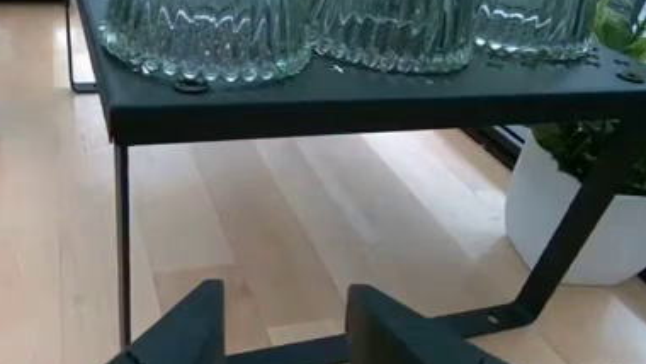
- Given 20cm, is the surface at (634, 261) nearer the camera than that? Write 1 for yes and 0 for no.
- 0
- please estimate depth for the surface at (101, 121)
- About 40.1cm
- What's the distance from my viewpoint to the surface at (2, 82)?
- About 42.5cm
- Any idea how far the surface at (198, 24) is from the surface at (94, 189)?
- About 21.1cm
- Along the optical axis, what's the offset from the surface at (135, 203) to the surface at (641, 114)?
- About -9.8cm
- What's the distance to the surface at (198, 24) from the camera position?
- About 15.5cm
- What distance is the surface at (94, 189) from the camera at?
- About 33.0cm
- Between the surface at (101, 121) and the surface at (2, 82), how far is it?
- About 10.5cm
